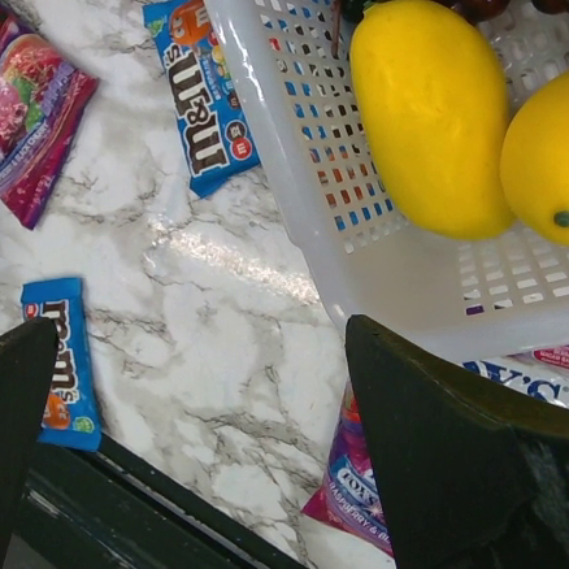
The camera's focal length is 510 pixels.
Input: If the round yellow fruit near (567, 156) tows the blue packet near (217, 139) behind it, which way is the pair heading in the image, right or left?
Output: Right.
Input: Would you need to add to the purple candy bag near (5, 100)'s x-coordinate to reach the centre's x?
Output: Yes.
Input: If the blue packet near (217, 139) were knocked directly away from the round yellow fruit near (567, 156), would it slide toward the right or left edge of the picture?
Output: Left.
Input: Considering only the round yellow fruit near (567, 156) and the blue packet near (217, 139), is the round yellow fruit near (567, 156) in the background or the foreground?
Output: The foreground.
